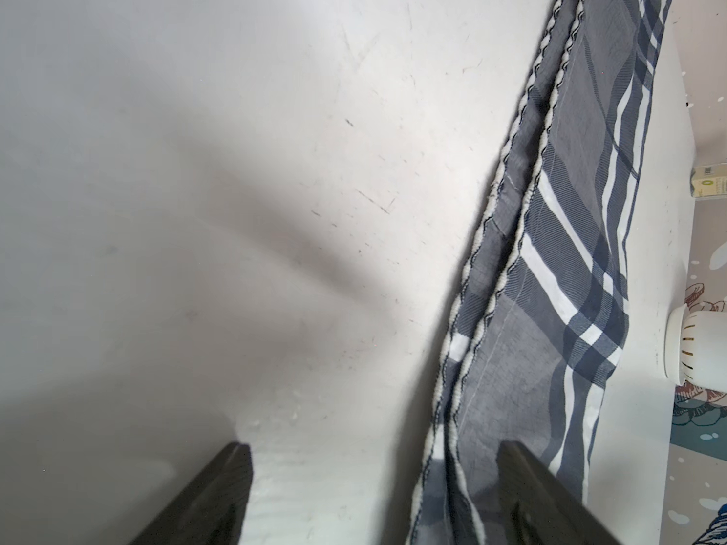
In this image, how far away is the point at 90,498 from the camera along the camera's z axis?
7.8cm

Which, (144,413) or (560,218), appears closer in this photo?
(144,413)

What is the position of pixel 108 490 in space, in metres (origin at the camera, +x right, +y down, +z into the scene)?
(-0.060, 0.048, 0.080)

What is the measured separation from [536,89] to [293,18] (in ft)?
0.515

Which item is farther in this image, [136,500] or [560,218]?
[560,218]

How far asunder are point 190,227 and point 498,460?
0.356ft

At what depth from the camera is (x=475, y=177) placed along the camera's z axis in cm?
16.4

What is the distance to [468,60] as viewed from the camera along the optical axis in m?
0.157

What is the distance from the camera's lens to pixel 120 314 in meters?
0.080

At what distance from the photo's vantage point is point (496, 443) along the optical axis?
175 millimetres

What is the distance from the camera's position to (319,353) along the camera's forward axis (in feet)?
0.371

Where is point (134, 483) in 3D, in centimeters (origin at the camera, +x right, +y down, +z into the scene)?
(-5.6, 4.8, 8.3)

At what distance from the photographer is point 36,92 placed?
6.9 cm

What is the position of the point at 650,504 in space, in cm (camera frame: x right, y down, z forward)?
(42.8, 32.3, 47.4)

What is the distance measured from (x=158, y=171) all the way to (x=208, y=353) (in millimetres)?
46

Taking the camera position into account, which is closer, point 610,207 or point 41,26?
point 41,26

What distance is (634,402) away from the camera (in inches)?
15.34

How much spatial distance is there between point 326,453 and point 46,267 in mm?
93

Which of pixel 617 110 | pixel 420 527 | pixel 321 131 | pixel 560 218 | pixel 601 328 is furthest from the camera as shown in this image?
pixel 617 110

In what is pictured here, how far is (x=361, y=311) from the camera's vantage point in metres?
0.123

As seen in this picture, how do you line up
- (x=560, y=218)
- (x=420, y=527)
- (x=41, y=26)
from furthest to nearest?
(x=560, y=218)
(x=420, y=527)
(x=41, y=26)

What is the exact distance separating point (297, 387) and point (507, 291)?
0.120m
